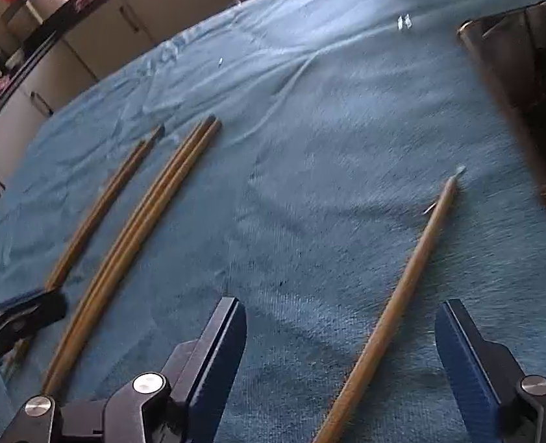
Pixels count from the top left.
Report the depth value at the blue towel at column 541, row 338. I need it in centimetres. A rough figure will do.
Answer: That's 11 centimeters.
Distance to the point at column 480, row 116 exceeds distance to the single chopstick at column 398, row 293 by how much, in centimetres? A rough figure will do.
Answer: By about 3 centimeters.
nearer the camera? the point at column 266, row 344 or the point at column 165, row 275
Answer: The point at column 266, row 344, I think.
